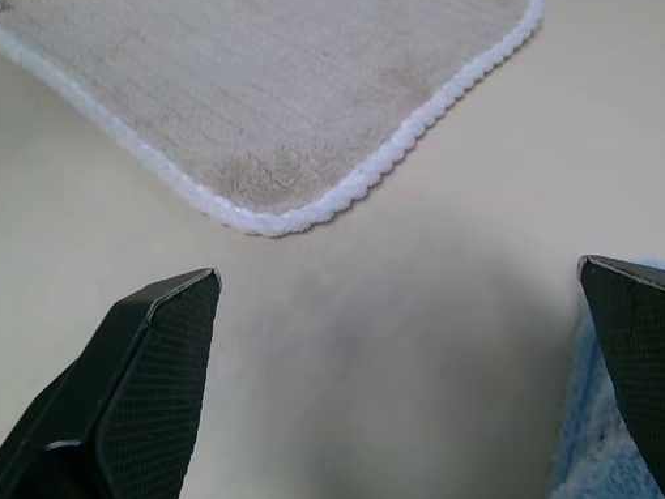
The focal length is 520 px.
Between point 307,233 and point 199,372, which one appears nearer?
point 199,372

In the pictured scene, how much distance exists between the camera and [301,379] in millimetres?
150

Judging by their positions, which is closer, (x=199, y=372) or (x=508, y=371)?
(x=199, y=372)

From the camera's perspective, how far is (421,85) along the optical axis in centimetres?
24.1

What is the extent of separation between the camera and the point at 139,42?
0.251 metres

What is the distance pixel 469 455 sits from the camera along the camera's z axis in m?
0.137

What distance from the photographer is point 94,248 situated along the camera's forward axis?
17.6 cm

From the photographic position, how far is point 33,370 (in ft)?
0.489

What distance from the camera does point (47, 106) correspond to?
22.1 centimetres

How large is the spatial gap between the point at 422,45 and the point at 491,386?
0.609 ft

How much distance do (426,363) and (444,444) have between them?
0.024 m

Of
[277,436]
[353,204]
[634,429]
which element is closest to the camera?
[634,429]

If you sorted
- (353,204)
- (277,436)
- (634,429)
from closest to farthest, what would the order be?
(634,429)
(277,436)
(353,204)

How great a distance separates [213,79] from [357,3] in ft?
0.347

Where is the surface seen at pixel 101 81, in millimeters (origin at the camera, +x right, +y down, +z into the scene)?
(-103, -75, 232)

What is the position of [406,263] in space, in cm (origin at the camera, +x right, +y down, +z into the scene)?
(2.6, 0.5, 17.7)

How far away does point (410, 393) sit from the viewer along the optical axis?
0.487ft

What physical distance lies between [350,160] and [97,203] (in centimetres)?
9.6

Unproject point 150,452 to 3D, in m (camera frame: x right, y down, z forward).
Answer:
(-0.024, 0.027, 0.069)

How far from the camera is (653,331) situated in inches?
3.04

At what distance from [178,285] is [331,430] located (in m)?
0.074

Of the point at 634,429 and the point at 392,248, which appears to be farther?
the point at 392,248

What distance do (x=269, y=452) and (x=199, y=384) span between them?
2.22 inches
